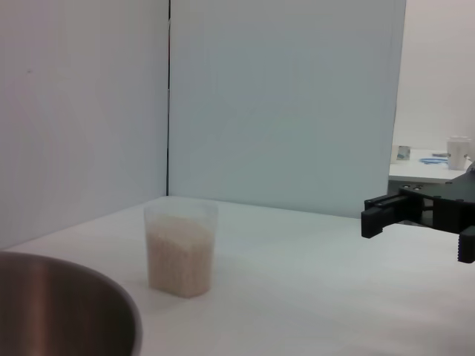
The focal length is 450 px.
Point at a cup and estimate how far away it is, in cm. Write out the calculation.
Pixel: (180, 224)
Edge pixels: (146, 244), (213, 250)
Apparent size = sqrt((213 - 146)^2 + (250 - 244)^2) = 67 px
Actual size ≈ 6.4 cm
Distance = focal length * actual size / apparent size = 450 * 6.4 / 67 = 43.0 cm
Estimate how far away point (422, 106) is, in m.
1.79
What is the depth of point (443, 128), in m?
1.77
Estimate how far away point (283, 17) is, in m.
0.74
